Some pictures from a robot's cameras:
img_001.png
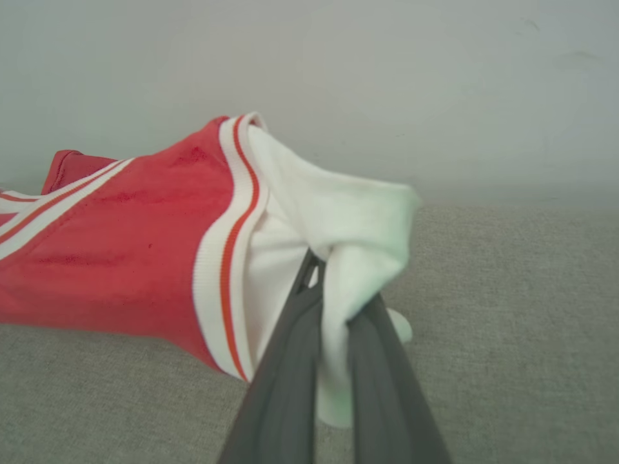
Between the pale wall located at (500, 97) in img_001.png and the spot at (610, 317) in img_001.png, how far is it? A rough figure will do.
About 24cm apart.
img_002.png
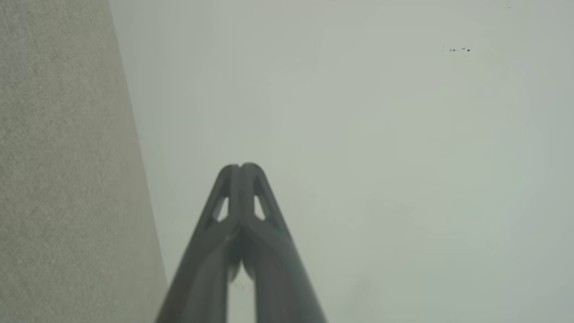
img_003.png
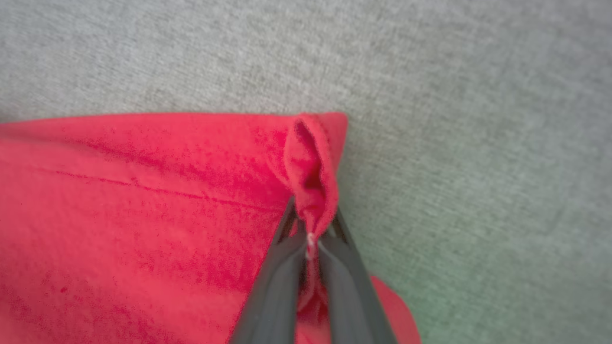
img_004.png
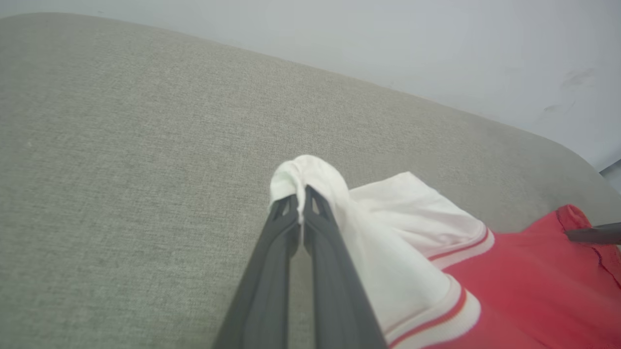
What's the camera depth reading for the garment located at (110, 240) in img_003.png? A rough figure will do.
Around 11cm.
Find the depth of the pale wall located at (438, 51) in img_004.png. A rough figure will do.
The pale wall located at (438, 51) in img_004.png sits about 52cm away.
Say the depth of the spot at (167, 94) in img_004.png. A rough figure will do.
That's 23cm.
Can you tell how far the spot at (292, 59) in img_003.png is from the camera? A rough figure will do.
The spot at (292, 59) in img_003.png sits about 9cm away.
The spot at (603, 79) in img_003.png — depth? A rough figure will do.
About 8cm from the camera.
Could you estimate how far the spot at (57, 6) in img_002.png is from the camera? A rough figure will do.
Somewhere near 23cm.
